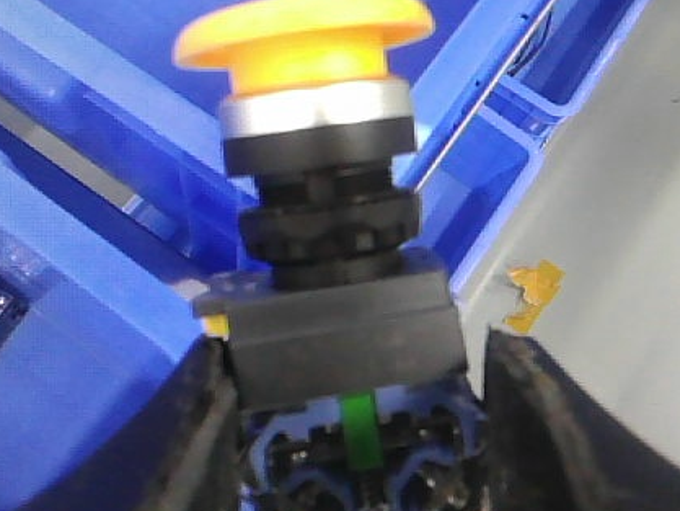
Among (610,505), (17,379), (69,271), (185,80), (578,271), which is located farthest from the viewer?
(578,271)

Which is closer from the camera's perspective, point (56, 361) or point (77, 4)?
point (56, 361)

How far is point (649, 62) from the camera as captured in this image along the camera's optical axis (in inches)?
57.66

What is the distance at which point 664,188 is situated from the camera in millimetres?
1367

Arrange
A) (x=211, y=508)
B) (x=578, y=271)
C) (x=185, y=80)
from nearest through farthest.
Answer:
(x=211, y=508)
(x=185, y=80)
(x=578, y=271)

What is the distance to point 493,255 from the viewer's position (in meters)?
1.322

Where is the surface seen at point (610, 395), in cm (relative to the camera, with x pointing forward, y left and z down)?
(123.8, -41.6, 21.4)

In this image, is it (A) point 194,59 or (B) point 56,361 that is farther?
(B) point 56,361

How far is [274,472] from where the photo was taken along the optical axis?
116mm

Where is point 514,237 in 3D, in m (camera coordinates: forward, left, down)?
(1.333, -0.292, -0.030)

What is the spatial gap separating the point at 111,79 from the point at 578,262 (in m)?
1.159

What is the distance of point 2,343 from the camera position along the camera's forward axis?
38.3 centimetres

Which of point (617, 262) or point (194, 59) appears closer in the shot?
point (194, 59)

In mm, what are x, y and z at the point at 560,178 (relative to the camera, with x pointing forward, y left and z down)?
(1372, -381, -133)

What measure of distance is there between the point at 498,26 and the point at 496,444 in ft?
0.681

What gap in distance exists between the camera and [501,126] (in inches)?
37.26

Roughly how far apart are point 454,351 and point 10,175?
0.180 meters

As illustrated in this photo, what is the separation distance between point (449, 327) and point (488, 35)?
0.200 metres

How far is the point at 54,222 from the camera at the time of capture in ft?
0.790

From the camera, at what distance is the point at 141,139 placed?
0.275 metres

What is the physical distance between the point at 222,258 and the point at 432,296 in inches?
9.30

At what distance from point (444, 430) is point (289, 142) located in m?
0.046

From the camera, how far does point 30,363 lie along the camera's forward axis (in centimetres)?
38.6
